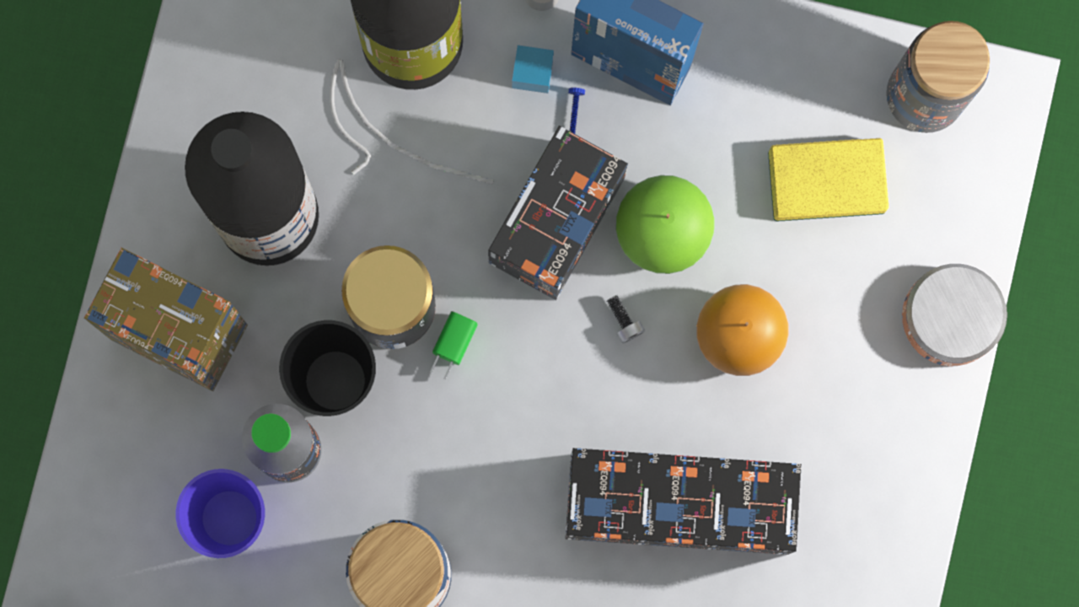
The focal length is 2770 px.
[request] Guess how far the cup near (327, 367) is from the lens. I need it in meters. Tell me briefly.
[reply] Close to 2.36 meters.
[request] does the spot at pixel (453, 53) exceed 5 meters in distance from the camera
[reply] Nope
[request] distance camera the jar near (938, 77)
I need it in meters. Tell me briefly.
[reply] 2.25 meters, roughly.
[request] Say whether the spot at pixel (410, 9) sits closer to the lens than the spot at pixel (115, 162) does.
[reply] Yep
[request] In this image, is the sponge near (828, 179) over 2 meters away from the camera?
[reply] Yep
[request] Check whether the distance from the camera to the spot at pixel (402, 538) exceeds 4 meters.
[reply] Nope
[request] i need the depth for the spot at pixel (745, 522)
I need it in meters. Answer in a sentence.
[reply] That's 2.27 meters.
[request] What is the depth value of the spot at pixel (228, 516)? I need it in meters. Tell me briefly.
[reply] 2.34 meters from the camera.
